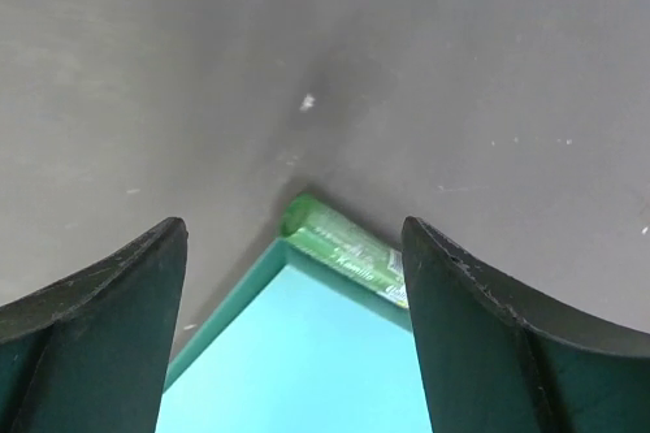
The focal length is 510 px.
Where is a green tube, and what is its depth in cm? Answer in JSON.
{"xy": [316, 229], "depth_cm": 18.2}
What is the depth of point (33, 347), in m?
0.06
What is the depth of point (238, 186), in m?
0.19
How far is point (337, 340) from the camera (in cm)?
21.2
